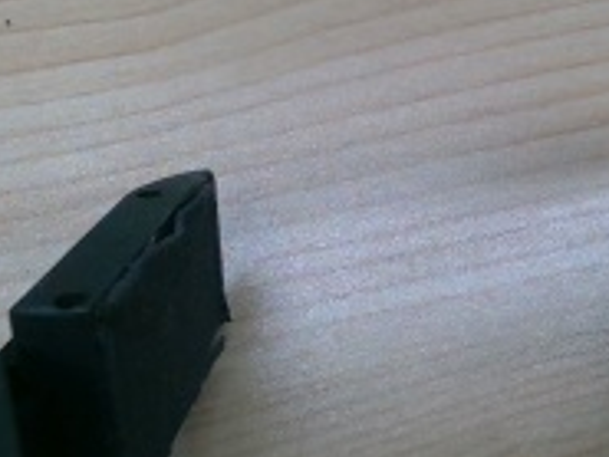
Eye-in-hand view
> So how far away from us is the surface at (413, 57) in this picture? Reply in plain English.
The surface at (413, 57) lies at roughly 12.6 cm from the camera.
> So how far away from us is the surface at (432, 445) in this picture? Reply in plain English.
The surface at (432, 445) lies at roughly 9.8 cm from the camera.
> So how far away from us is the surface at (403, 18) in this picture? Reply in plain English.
The surface at (403, 18) lies at roughly 12.9 cm from the camera.
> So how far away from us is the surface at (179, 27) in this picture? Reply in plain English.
The surface at (179, 27) lies at roughly 13.3 cm from the camera.
